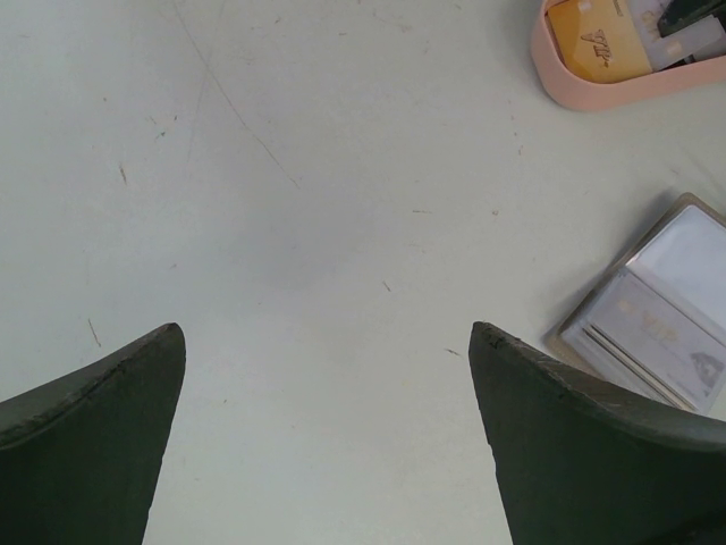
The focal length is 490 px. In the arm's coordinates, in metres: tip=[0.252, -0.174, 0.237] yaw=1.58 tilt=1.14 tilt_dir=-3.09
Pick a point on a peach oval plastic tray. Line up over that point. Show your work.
Peach oval plastic tray: at (574, 95)
Spot straight below the gripper: (357, 373)
Offset right in the picture ~ 0.174 m
Offset up in the picture ~ 0.208 m
Picture right, in the arm's axes = (cos(yaw), sin(yaw)) = (cos(1.58), sin(1.58)) = (-0.009, 1.000)
Picture up, in the arm's axes = (-sin(yaw), cos(yaw)) = (-1.000, -0.009)
Move = offset right * picture right + offset up * picture up = 0.174 * (-0.009, 1.000) + 0.208 * (-1.000, -0.009) = (-0.210, 0.172) m
Goal = tip + move = (0.252, -0.174) + (-0.210, 0.172) = (0.042, -0.002) m
Length of the move = sqrt((-0.210)**2 + 0.172**2) = 0.271 m
Already lined up (within 0.02 m)? 0.271 >= 0.02, so no
